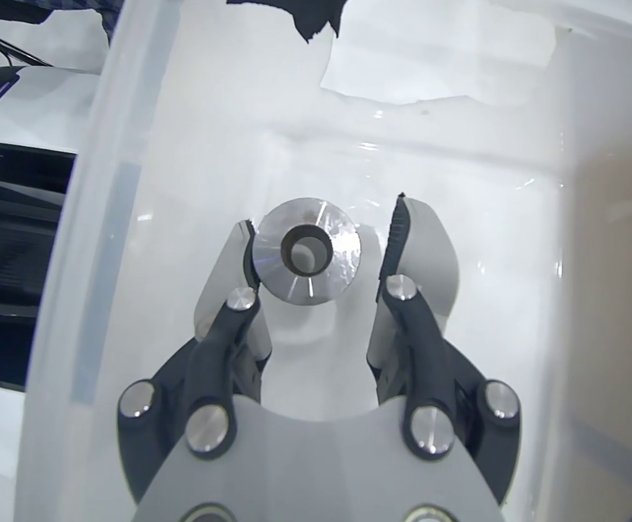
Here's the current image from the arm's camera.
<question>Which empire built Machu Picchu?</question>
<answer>The Inca Empire</answer>
<question>How much farther off is the surface at <276, 274> than the bin at <99, 167>? Reply in plain English.</question>
<answer>The surface at <276, 274> is 4.2cm farther back.</answer>
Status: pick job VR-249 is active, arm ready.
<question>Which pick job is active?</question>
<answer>The active pick job is VR-249.</answer>
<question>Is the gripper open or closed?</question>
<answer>Open</answer>
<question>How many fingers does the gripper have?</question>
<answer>The gripper has two fingers.</answer>
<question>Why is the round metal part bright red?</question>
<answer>It's silver, not red.</answer>
